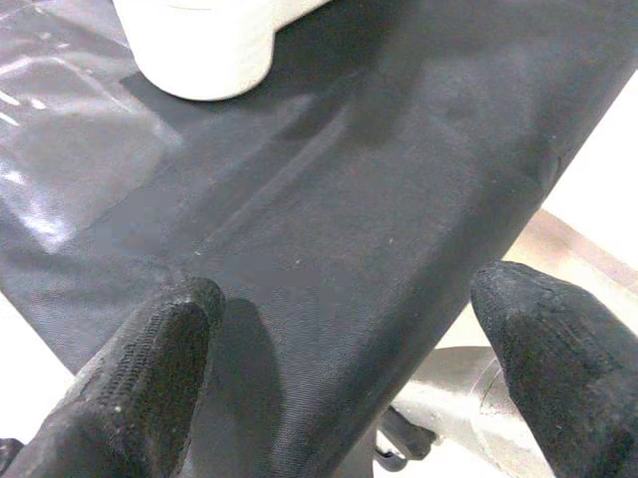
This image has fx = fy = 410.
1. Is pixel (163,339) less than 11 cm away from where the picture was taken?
yes
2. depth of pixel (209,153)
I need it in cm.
15.5 cm
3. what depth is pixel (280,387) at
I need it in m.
0.114 m
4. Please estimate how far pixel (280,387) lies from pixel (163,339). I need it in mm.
52 mm
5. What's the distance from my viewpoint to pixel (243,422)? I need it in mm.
108 mm
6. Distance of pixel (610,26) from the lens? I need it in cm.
22.7 cm
